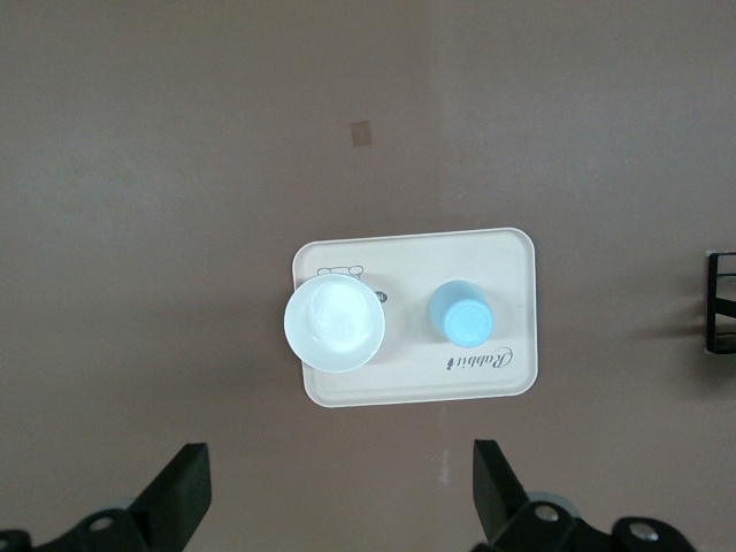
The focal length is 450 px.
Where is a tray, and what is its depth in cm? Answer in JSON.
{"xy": [418, 367], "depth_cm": 58.8}
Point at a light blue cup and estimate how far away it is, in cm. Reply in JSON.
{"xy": [461, 315], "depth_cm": 49.0}
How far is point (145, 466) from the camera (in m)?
0.618
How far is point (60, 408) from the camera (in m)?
0.610
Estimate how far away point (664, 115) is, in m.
0.539
